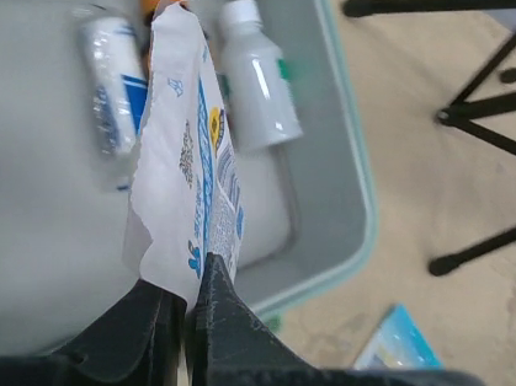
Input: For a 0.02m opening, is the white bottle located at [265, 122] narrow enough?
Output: no
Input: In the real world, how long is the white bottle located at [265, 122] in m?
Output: About 0.099m, I think.
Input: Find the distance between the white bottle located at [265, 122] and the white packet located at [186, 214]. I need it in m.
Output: Roughly 0.210m in a straight line.
